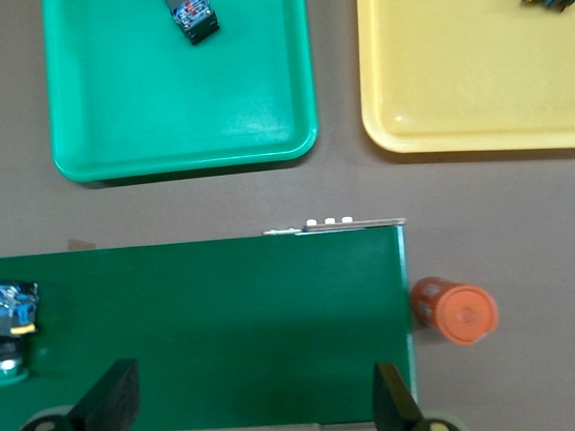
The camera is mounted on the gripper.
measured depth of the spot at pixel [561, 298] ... 37 cm
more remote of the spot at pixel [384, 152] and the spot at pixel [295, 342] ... the spot at pixel [384, 152]
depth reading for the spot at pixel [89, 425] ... 11 cm
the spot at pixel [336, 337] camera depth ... 31 cm
